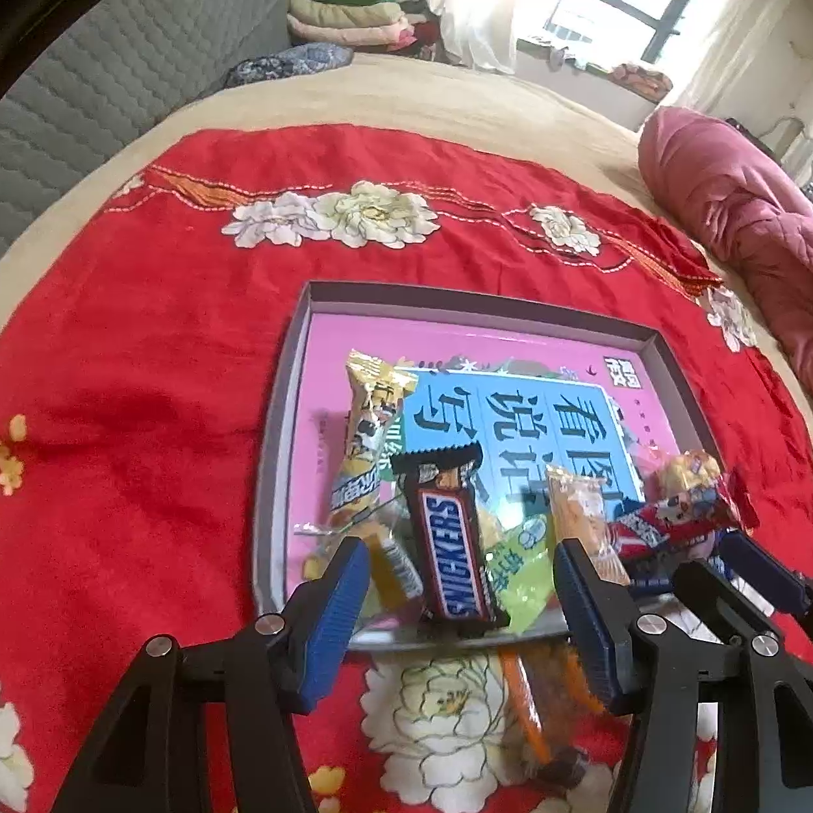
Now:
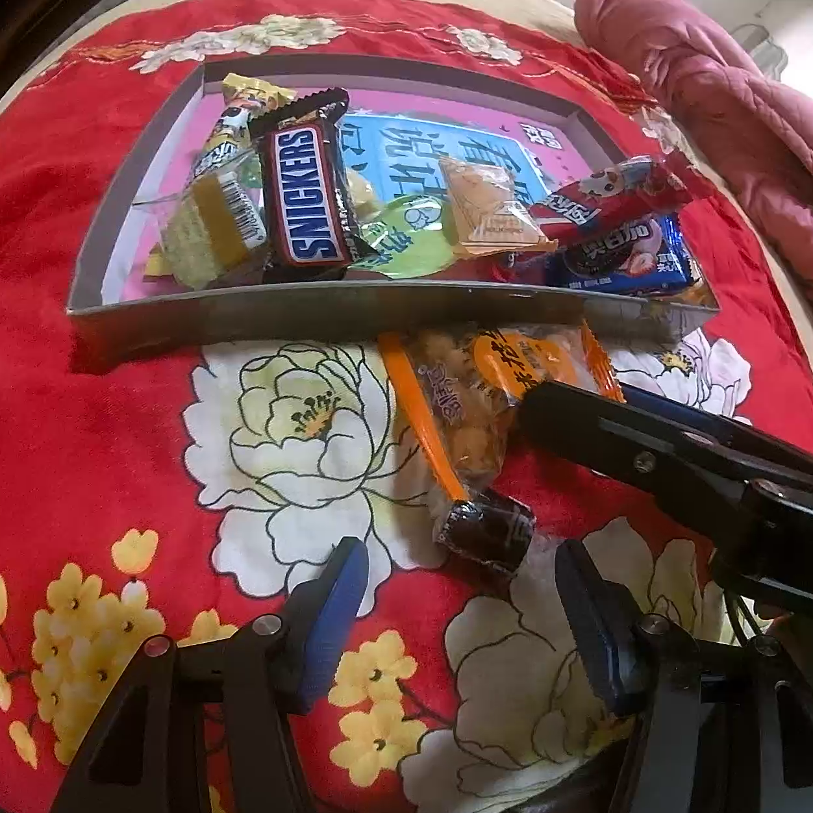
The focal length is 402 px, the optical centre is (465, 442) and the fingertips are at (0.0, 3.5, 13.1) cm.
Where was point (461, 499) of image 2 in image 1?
[545, 759]
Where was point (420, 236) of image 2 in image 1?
[530, 558]
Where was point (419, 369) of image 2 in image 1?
[525, 670]
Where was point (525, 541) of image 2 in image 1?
[581, 776]
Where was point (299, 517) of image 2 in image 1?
[439, 760]
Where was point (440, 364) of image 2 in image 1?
[540, 669]
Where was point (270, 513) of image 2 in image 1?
[421, 759]
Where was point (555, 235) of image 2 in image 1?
[632, 553]
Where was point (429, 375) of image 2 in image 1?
[532, 676]
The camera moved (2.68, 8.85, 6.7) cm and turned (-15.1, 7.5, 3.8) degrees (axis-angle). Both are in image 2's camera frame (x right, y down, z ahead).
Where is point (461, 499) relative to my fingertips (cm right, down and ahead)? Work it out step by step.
Same point in image 1: (545, 759)
Lens distortion: too large to triangulate
Depth ≈ 11.8 cm
Right of the camera = (x − centre x) × depth ÷ focal length = (461 − 465) × 11.8 ÷ 402 = -0.1 cm
Down from the camera = (y − centre y) × depth ÷ focal length = (499 − 442) × 11.8 ÷ 402 = 1.7 cm
From the fingertips = (right, down, depth) − fingertips = (-0.1, 1.7, 11.8) − (0.0, 3.5, 13.1) = (-0.1, -1.8, -1.3) cm
Between the fingers? no
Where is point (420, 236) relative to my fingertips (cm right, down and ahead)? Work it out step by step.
Same point in image 1: (530, 558)
Lens distortion: too large to triangulate
Depth ≈ 14.6 cm
Right of the camera ≈ -1.8 cm
Down from the camera ≈ -8.3 cm
From the fingertips = (right, down, depth) − fingertips = (-1.8, -8.3, 14.6) − (0.0, 3.5, 13.1) = (-1.8, -11.8, 1.5) cm
Between the fingers? no
